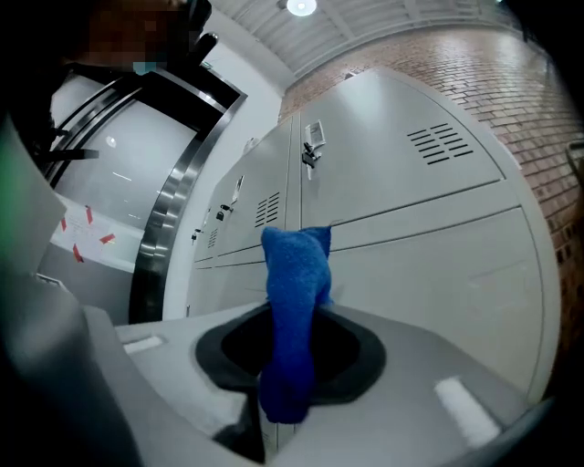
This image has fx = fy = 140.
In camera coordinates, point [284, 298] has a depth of 8.5 centimeters.
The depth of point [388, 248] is 11.7 centimeters.
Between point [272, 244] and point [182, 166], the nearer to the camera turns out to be point [272, 244].
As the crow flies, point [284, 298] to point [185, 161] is 116.7 centimeters.
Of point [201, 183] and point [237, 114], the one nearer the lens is point [201, 183].
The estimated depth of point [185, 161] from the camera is 77.0 centimeters.
